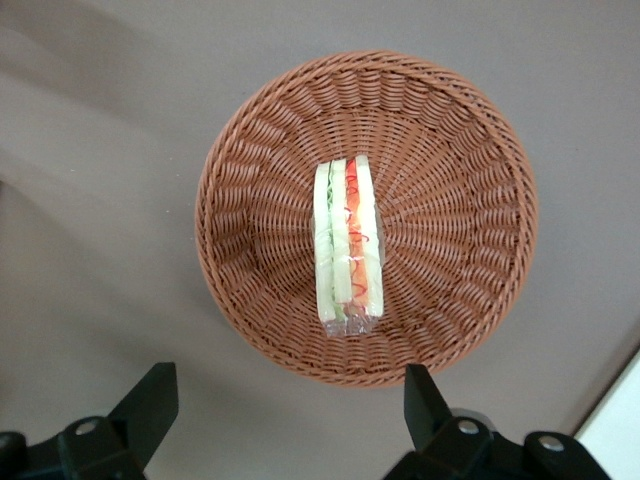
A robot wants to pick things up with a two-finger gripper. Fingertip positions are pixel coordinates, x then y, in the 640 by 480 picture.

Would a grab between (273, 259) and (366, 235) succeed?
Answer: No

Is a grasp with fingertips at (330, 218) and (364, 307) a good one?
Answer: No

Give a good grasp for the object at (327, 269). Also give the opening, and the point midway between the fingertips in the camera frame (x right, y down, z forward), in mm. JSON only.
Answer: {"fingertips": [[300, 245], [395, 231]], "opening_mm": 75, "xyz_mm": [20, -5, 304]}

